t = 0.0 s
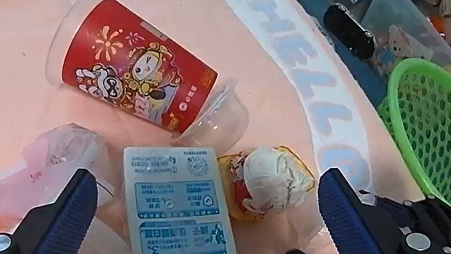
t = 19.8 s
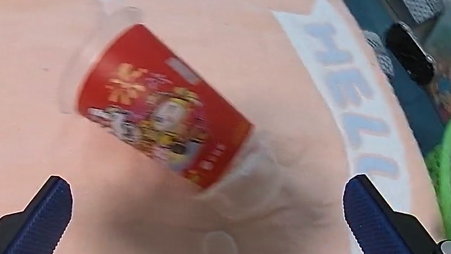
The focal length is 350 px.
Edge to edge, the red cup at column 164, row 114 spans 6 cm.
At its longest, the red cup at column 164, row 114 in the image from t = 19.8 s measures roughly 10 cm.
